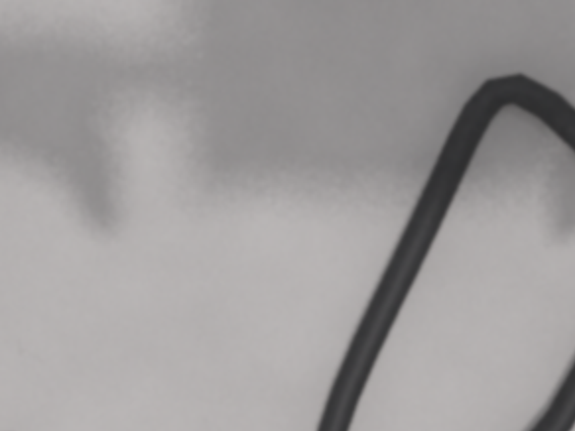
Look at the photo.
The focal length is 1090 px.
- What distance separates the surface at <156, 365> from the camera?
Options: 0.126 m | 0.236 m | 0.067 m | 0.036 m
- 0.236 m
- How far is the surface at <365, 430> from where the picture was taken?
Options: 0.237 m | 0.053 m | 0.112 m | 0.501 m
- 0.237 m
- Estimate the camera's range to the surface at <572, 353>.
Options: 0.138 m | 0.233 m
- 0.233 m
